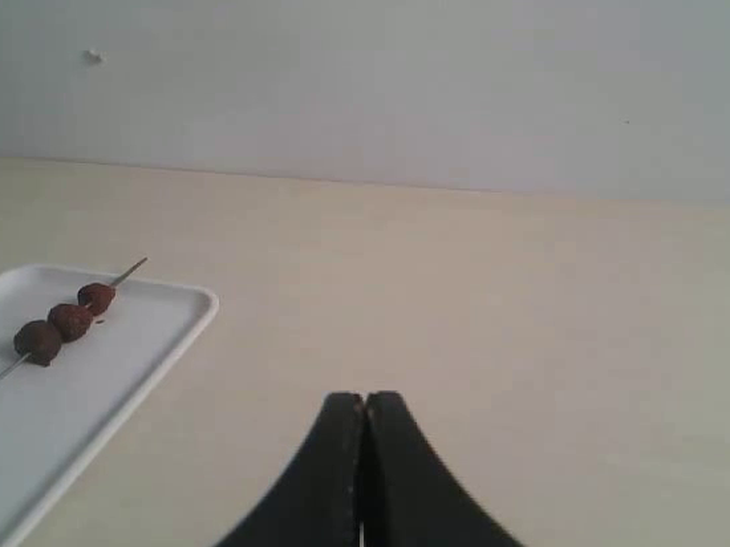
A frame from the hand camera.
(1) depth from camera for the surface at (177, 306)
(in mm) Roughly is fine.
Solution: 503 millimeters
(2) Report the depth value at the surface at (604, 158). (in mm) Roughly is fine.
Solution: 629 millimeters
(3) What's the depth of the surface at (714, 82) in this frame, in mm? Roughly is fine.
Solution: 567 millimeters
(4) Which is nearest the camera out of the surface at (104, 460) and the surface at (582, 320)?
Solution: The surface at (104, 460)
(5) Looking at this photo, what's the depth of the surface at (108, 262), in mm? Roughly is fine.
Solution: 565 millimeters
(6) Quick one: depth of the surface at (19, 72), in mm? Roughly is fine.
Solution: 736 millimeters
